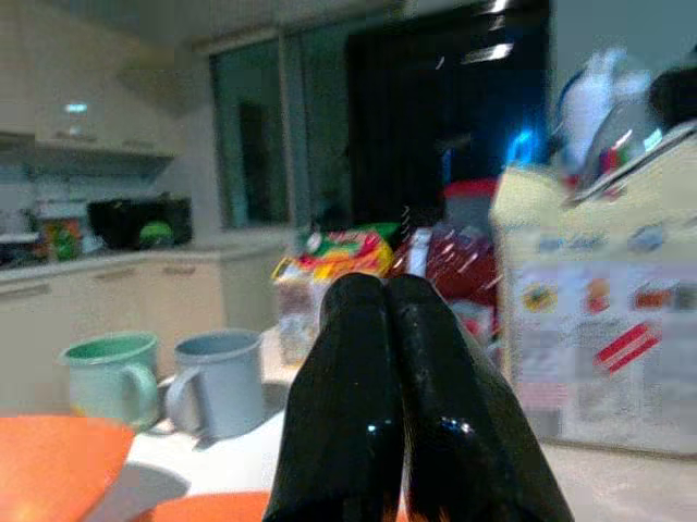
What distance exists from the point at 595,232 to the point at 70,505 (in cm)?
36.0

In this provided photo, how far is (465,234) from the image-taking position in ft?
1.541

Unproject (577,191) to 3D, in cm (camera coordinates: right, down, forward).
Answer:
(19.6, -5.6, 37.5)

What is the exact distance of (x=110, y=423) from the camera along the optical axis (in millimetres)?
296

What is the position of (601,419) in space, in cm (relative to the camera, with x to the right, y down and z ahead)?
(18.5, 11.9, 32.1)

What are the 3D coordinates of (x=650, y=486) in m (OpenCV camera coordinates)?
(0.198, 0.150, 0.288)

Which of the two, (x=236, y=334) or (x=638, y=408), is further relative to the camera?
(x=236, y=334)

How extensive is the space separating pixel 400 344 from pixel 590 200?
34.4 cm

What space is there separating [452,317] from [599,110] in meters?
0.541

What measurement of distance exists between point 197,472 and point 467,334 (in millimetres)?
332

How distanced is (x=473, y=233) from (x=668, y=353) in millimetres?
215

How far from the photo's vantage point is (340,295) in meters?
0.085

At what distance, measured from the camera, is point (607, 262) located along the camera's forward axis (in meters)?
0.308

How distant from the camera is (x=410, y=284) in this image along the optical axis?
90 mm

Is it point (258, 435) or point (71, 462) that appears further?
point (258, 435)

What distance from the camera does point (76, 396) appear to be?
0.378 metres

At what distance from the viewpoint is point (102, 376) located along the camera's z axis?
0.379m

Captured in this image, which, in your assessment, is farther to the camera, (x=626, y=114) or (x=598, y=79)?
(x=598, y=79)

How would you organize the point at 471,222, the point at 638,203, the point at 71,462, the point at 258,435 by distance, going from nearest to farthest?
the point at 71,462
the point at 638,203
the point at 258,435
the point at 471,222

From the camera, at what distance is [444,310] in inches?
3.04

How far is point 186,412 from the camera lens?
0.357m

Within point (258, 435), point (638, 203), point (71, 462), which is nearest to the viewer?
point (71, 462)

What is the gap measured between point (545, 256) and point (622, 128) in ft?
0.521
